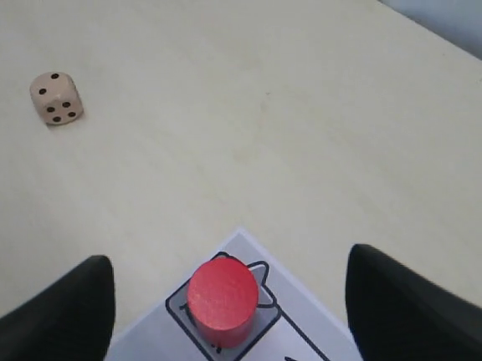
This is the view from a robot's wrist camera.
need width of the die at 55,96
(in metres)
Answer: 0.032 m
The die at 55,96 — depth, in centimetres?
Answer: 30.3 cm
